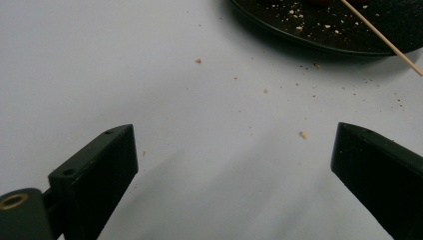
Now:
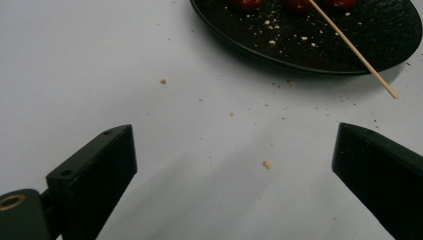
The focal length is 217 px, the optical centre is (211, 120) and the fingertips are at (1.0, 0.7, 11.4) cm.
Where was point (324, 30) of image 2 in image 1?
[345, 20]
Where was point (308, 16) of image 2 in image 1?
[328, 8]
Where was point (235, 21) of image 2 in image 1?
[263, 9]
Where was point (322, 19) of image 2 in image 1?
[342, 9]
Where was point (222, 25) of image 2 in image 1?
[252, 11]
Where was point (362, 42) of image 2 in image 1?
[382, 30]
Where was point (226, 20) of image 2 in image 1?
[255, 8]
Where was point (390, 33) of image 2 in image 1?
[407, 23]
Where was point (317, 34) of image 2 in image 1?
[339, 23]
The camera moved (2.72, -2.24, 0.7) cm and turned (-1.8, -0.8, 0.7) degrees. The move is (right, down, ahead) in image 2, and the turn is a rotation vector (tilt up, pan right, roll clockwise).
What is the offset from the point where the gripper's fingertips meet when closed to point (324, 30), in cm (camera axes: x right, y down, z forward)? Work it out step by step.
Same point in image 1: (345, 20)
Lens distortion: small
Corrected for the turn = (345, 20) rotated by (1.8, 0.8, -0.7) degrees = (350, 9)
Disparity in x = 350 - 324 = 26 px
Pixels from centre = 350 - 211 = 139 px
Depth = (focal length * move right - pixels from centre * move ahead) / disparity = (217 * 2.72 - 139 * 0.7) / 26 = (590.24 - 97.3) / 26 = 492.94 / 26 = 19.0 cm
Right of the camera = (x - centre x) * depth / focal length = (324 - 211) * 19.0 / 217 = 9.9 cm
Down from the camera = (y - centre y) * depth / focal length = (30 - 120) * 19.0 / 217 = -7.9 cm
Offset = (right, down, depth) - fingertips = (9.9, -7.9, 19.0) - (1.0, 0.7, 11.4) = (8.9, -8.6, 7.6) cm
If I closed now, would that point be between the fingertips? no
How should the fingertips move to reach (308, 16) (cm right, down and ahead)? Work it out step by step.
Same point in image 1: (328, 8)
Lens distortion: small
Corrected for the turn = (328, 8) rotated by (1.8, 0.8, -0.7) degrees = (333, -3)
Disparity in x = 333 - 308 = 25 px
Pixels from centre = 333 - 211 = 122 px
Depth = (focal length * move right - pixels from centre * move ahead) / disparity = (217 * 2.72 - 122 * 0.7) / 25 = (590.24 - 85.4) / 25 = 504.84 / 25 = 20.2 cm
Right of the camera = (x - centre x) * depth / focal length = (308 - 211) * 20.2 / 217 = 9.0 cm
Down from the camera = (y - centre y) * depth / focal length = (16 - 120) * 20.2 / 217 = -9.7 cm
Offset = (right, down, depth) - fingertips = (9.0, -9.7, 20.2) - (1.0, 0.7, 11.4) = (8.0, -10.4, 8.8) cm
If I closed now, would that point be between the fingertips? no
